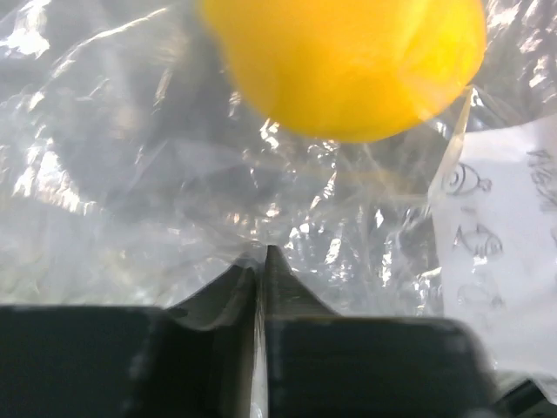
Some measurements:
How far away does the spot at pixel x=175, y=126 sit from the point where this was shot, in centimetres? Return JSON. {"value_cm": 14.8}
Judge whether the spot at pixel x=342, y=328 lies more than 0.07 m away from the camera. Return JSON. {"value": false}
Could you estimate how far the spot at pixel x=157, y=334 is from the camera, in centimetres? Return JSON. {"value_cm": 3.3}
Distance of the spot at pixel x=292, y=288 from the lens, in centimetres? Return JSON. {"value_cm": 9.4}
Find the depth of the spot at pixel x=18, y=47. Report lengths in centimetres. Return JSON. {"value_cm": 12.6}
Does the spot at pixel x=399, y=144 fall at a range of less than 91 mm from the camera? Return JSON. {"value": false}
